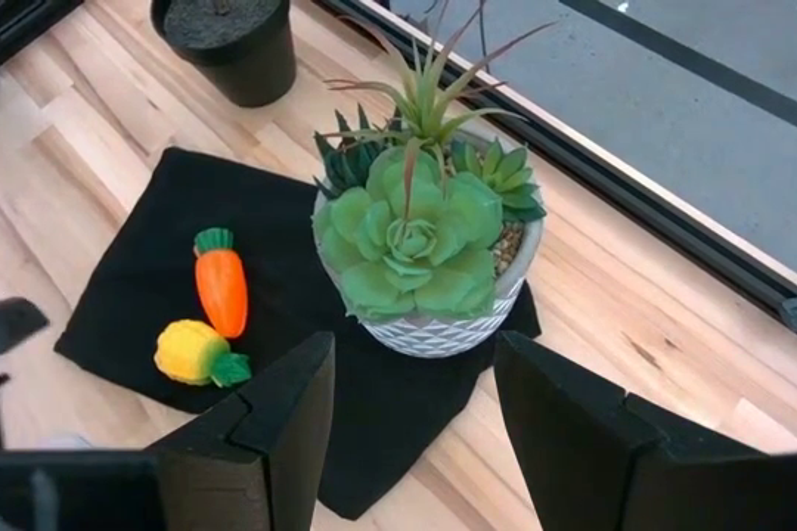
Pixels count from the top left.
Report the distance the carrot near (219, 267) lies ahead of the fingertips along the gripper's heading.
A. 2.292 metres B. 0.551 metres C. 1.124 metres D. 0.270 metres
Answer: D
Is the carrot near (219, 267) left or right of the gripper, and by how much?
A. right: 0.140 metres B. left: 0.140 metres
Answer: B
How far apart are the jaw tips and the succulent pot near (228, 36)?
A. 0.395 metres B. 0.181 metres C. 0.038 metres D. 0.083 metres
Answer: A
